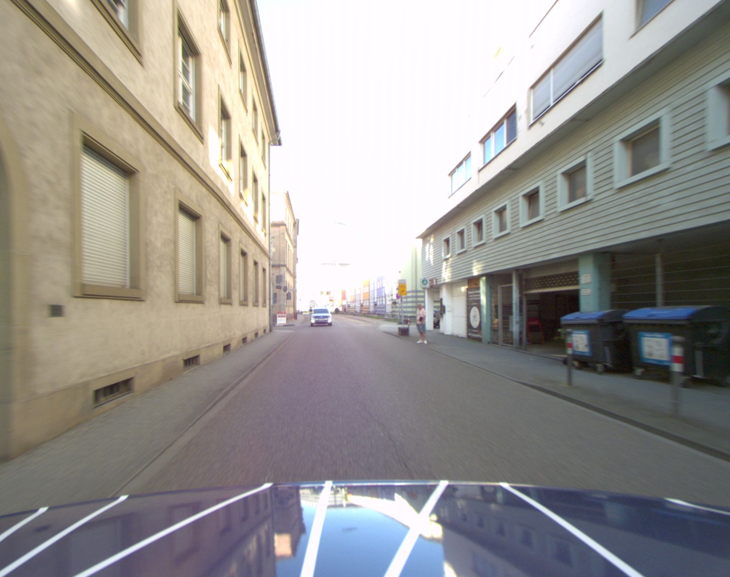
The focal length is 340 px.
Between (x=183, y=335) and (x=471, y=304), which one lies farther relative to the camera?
(x=471, y=304)

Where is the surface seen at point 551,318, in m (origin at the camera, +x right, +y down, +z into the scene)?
(9.26, 1.62, 18.26)

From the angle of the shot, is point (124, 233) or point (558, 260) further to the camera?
point (558, 260)

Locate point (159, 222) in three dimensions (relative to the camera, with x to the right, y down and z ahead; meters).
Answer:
(-4.09, -1.30, 6.45)

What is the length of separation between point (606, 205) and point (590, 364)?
3.82 m

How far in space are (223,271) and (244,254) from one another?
2614 mm

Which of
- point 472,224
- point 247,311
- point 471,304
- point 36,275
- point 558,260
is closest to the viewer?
point 36,275

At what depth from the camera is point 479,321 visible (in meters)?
16.2

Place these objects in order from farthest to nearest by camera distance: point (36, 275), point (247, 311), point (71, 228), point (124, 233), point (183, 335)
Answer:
point (247, 311) > point (183, 335) > point (124, 233) > point (71, 228) > point (36, 275)

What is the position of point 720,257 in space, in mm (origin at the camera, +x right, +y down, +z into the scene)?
(9562, -782, 10489)

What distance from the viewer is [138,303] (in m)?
5.50

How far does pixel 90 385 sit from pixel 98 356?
1.38 feet

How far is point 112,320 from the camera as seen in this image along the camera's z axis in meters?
4.85

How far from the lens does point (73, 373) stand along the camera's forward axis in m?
3.98

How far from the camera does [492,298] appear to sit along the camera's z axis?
15473mm

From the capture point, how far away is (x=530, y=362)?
1093 cm

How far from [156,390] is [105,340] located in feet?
5.84

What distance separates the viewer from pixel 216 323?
9.50m

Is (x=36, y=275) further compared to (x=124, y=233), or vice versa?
(x=124, y=233)

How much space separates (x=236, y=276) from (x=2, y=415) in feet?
30.7

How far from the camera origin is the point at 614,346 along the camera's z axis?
7.95m

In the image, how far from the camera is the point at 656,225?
771 centimetres

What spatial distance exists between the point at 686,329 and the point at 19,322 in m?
9.75
